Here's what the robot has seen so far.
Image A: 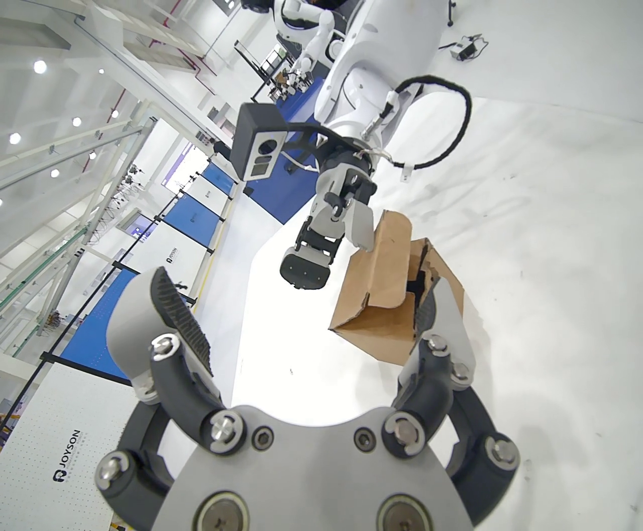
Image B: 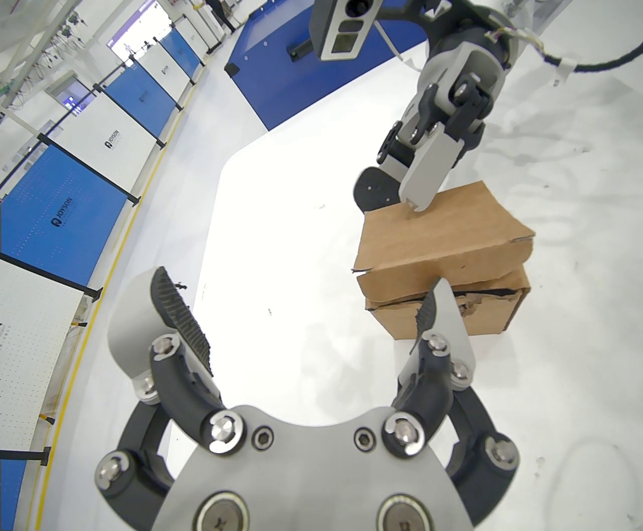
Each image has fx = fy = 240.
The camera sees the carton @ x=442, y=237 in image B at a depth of 12.5 cm.
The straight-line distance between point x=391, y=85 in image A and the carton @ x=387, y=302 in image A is 29.8 cm.
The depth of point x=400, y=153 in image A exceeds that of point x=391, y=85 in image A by 14.1 cm.
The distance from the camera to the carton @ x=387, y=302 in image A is 16.3 cm.
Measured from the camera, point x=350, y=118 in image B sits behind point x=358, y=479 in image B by 35.0 cm.
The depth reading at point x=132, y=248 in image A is 341.9 cm.
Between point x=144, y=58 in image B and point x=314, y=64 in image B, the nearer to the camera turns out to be point x=314, y=64 in image B.
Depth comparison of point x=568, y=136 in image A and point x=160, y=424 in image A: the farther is point x=568, y=136 in image A.
